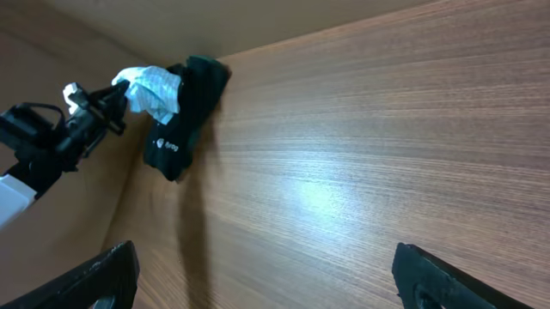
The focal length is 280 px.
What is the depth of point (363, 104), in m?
0.407
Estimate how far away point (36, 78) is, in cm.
70.1
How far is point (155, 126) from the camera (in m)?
0.692
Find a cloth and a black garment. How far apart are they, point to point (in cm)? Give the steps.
Cloth: at (151, 93), depth ≈ 59.8 cm
Black garment: at (170, 140), depth ≈ 64.4 cm
Difference in the image plane ≈ 10.3 cm
Depth difference = 64.4 - 59.8 = 4.6 cm
Straight-line distance = √(difference in the image plane² + depth difference²) = √(10.3² + 4.6²) = 11.3 cm
